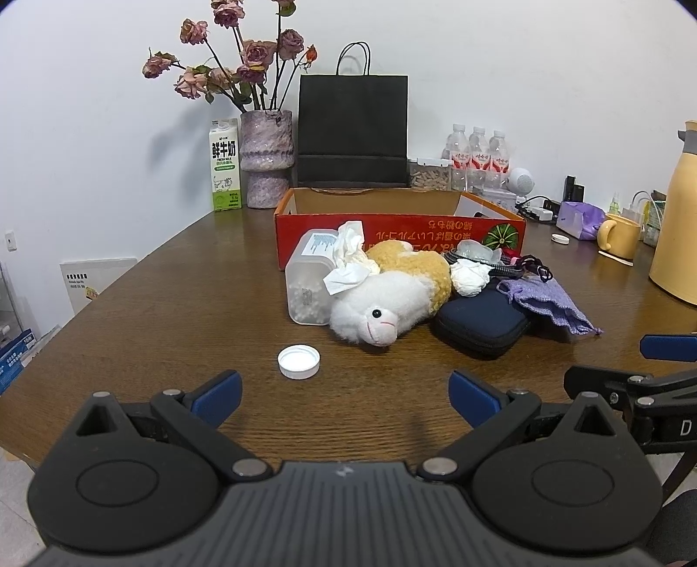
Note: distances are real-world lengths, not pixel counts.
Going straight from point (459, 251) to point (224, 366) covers 25.6 centimetres.
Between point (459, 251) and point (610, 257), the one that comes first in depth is point (459, 251).
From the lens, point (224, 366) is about 23.6 centimetres away.
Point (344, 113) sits 67.2 centimetres from the camera.
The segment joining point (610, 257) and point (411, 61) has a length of 68.4 centimetres.
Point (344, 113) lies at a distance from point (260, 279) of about 50.2 centimetres.
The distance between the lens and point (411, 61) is 69.7 centimetres.
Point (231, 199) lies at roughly 76.4 centimetres from the camera.
